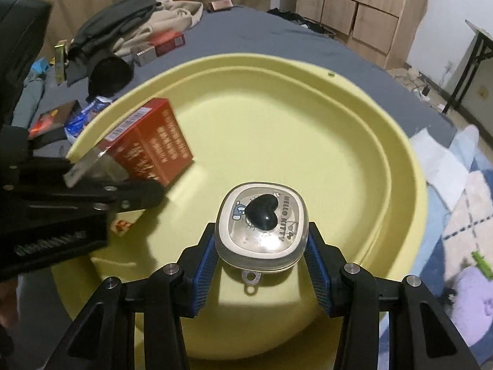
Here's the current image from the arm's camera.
* **distance camera to the large yellow basin at (380, 157):** 13.9 centimeters
* **dist the small square Hello Kitty case at (262, 227) to the large yellow basin at (380, 157):** 10.3 centimeters
* **the small square Hello Kitty case at (262, 227) width, estimated:** 4.4 centimeters
